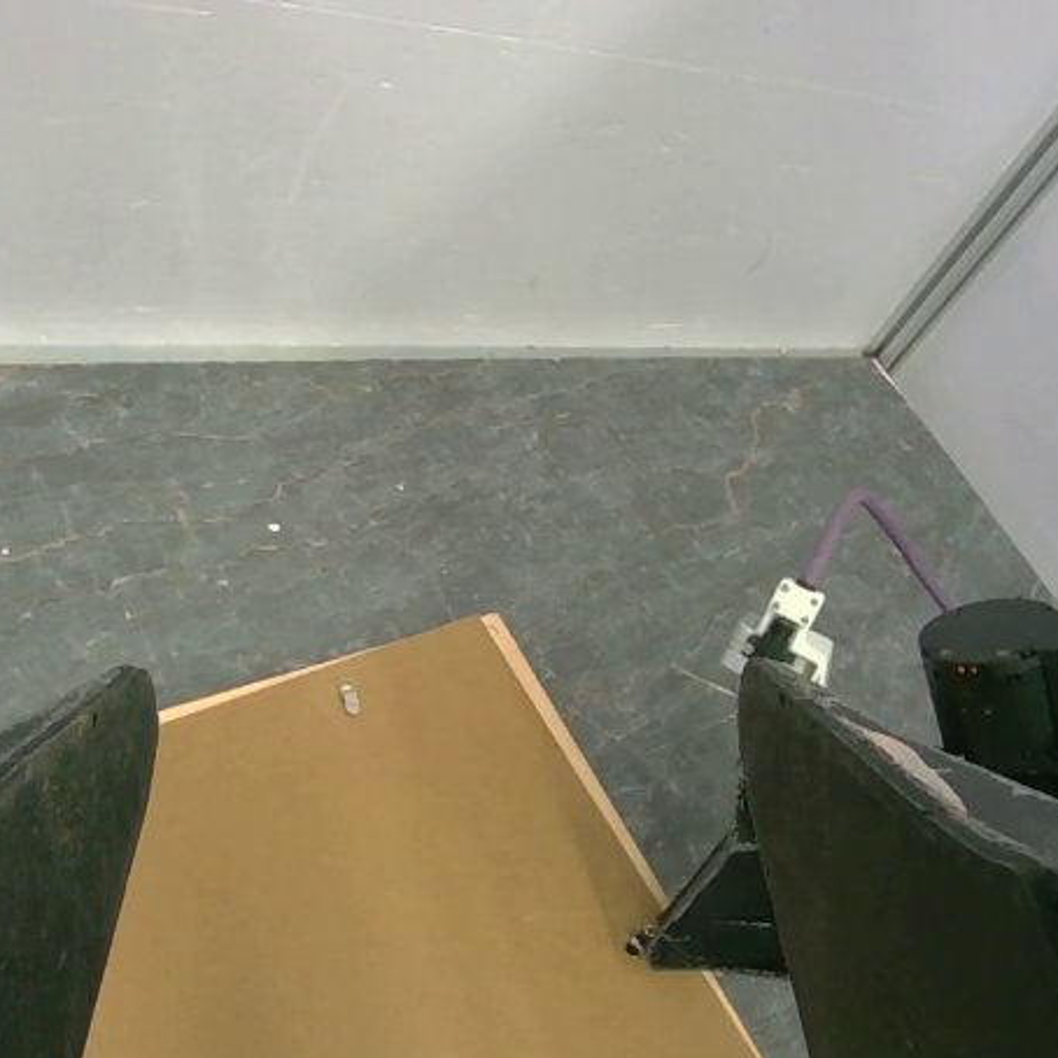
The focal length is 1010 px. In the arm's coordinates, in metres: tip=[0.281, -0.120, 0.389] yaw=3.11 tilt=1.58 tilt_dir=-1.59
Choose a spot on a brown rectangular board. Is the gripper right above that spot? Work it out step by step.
Brown rectangular board: at (388, 898)
Where the gripper would land: below the image
Error right in the image ≈ 0.076 m
Error up in the image ≈ 0.119 m
Image right, in the arm's axes = (cos(yaw), sin(yaw)) = (cos(3.11), sin(3.11)) = (-1.000, 0.032)
Image up, in the arm's axes = (-sin(yaw), cos(yaw)) = (-0.032, -1.000)
Move = error right × image right + error up × image up = 0.076 × (-1.000, 0.032) + 0.119 × (-0.032, -1.000) = (-0.080, -0.117) m
New position = tip + move = (0.281, -0.120) + (-0.080, -0.117) = (0.201, -0.237) m
Distance to move = √((-0.080)² + (-0.117)²) = 0.142 m
Lined up (within 0.02 m)? 0.142 ≥ 0.02, so no
